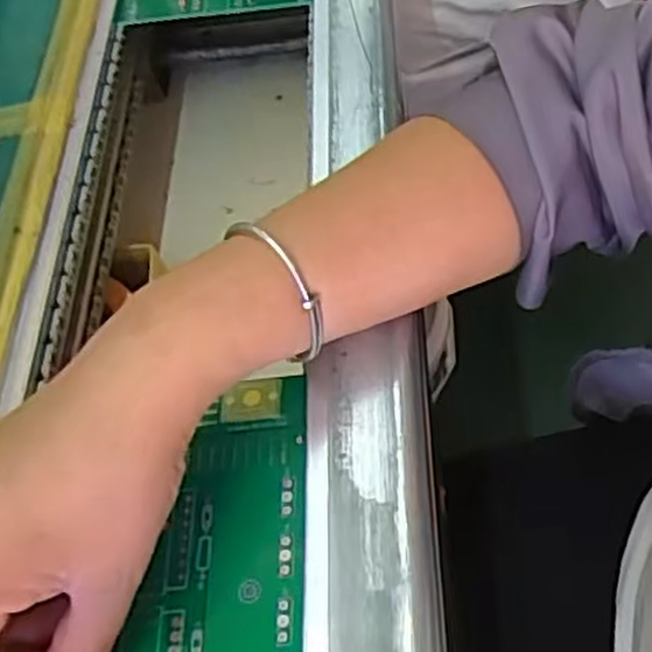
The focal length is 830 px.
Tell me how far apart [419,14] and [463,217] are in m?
0.515

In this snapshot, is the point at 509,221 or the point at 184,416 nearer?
the point at 184,416

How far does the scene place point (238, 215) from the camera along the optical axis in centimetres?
58.4

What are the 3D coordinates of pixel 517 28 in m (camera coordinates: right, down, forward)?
(0.087, -0.136, 0.361)

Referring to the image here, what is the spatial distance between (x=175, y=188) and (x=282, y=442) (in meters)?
0.280

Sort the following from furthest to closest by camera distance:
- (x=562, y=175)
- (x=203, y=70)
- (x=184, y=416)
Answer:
(x=203, y=70)
(x=562, y=175)
(x=184, y=416)

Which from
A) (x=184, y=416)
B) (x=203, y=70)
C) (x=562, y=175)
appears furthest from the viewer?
(x=203, y=70)

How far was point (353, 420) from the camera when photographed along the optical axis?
35.3cm

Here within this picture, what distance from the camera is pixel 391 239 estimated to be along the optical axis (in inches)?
13.12

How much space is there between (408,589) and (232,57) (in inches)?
17.57

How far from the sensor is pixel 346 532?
33.1 centimetres

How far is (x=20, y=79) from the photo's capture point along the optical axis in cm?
97.6

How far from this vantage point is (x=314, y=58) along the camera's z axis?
484mm

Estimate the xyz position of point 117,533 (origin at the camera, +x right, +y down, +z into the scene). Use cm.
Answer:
(-6.8, 6.8, 30.3)

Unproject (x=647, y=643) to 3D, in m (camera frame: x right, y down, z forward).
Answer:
(0.154, 0.151, 0.396)

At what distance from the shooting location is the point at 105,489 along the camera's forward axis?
11.70 inches

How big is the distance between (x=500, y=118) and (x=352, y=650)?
0.225 meters

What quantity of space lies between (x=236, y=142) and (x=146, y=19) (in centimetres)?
10.8

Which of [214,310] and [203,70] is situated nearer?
[214,310]

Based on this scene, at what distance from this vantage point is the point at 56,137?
482 millimetres

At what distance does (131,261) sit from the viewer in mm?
534

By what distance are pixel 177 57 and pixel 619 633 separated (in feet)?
1.620
